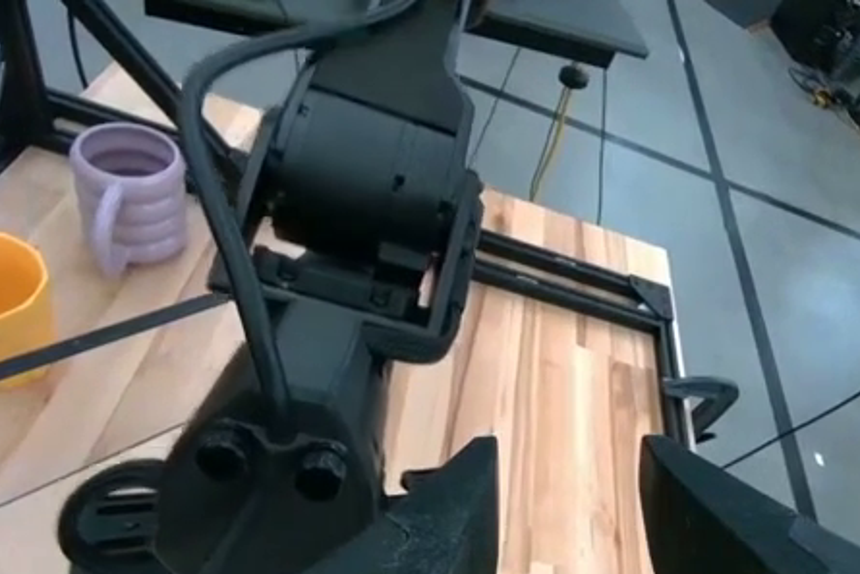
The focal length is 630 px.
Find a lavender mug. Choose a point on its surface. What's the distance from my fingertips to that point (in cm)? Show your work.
Where the fingertips would meet: at (577, 459), depth: about 10.9 cm
Lavender mug: at (128, 167), depth: about 56.4 cm
Ahead = object depth - fingertip depth = 56.4 - 10.9 = 45.5 cm
Right of the fingertips: about -36.6 cm
Down from the fingertips: about -18.8 cm
Distance = sqrt(ahead^2 + right^2 + down^2) = sqrt(45.5^2 + (-36.6)^2 + (-18.8)^2) = 61.3 cm
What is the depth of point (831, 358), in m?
2.500
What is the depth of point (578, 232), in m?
0.884
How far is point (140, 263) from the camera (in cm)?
60.0
